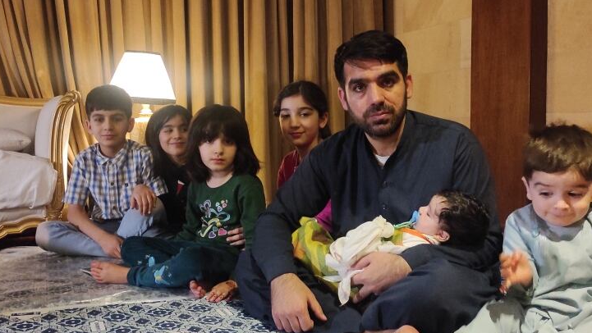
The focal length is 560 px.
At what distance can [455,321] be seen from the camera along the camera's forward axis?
1.35 metres

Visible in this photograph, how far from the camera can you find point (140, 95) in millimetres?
3142

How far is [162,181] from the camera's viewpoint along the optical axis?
247cm

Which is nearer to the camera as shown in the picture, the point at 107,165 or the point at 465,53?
the point at 107,165

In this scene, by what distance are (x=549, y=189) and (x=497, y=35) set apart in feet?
5.10

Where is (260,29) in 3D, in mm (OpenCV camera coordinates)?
(-235, -915, 3758)

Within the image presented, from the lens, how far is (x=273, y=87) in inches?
154

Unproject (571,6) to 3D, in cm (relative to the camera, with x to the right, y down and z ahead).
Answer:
(131, -76, 266)

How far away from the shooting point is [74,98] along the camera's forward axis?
3135 millimetres

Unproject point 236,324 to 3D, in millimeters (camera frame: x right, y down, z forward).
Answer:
(-173, 463, 1660)

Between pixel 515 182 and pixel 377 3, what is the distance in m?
1.90

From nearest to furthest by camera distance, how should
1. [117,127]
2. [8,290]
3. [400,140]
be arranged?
1. [400,140]
2. [8,290]
3. [117,127]

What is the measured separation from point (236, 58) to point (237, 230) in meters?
1.99

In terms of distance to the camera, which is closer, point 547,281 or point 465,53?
point 547,281

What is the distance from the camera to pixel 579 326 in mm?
1290

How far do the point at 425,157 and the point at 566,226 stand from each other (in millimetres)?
409

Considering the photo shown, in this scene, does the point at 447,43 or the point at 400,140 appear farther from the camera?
the point at 447,43

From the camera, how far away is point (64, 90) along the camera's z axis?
3.52 metres

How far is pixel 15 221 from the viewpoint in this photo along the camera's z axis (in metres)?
2.80

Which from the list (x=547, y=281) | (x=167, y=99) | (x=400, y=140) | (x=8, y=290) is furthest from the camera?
(x=167, y=99)

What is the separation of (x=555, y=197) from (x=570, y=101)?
1.58 metres

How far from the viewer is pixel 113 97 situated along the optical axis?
2.43m

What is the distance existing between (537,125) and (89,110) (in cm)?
201
